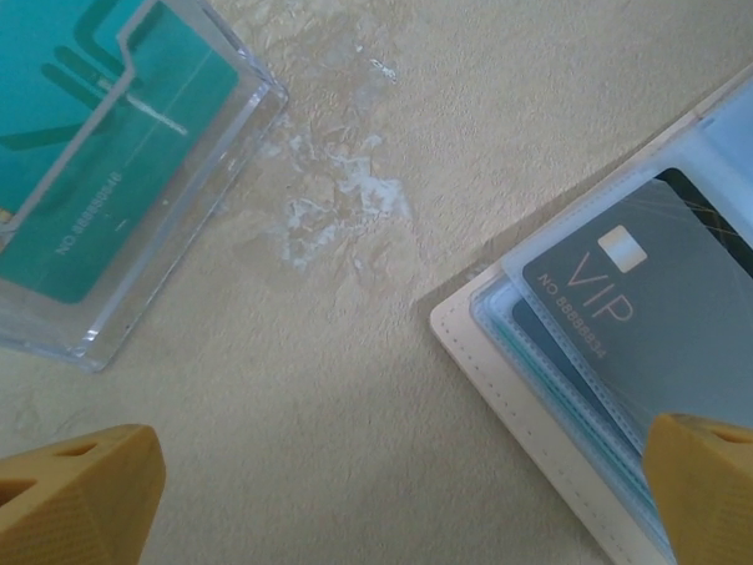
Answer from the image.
Operator: How far are the pincers' tips from the teal card (centimetres)? Digits only.
Robot: 13
